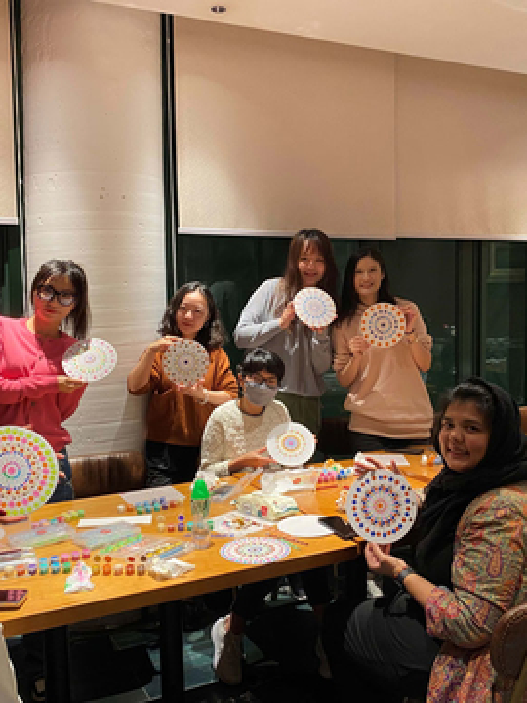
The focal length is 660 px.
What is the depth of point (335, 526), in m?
2.40
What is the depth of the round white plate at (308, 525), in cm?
240.4
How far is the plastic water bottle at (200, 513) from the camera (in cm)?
230.5
